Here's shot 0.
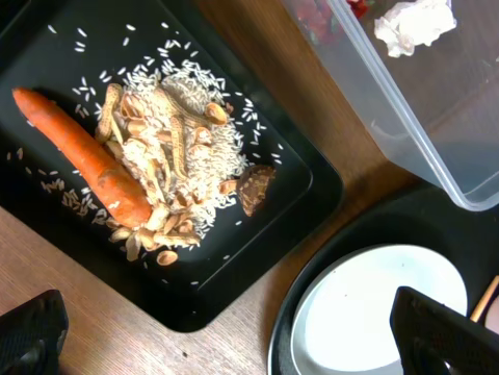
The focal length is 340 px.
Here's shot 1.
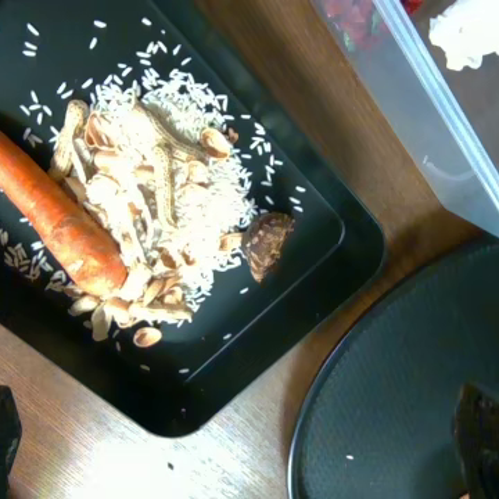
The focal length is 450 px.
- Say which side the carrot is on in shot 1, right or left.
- left
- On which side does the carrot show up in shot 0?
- left
